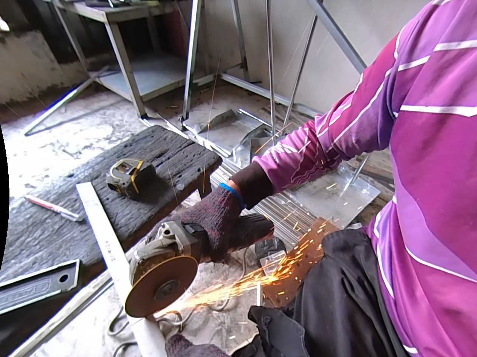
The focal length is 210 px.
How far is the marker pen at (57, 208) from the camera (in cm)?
40.4
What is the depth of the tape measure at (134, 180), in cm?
44.3
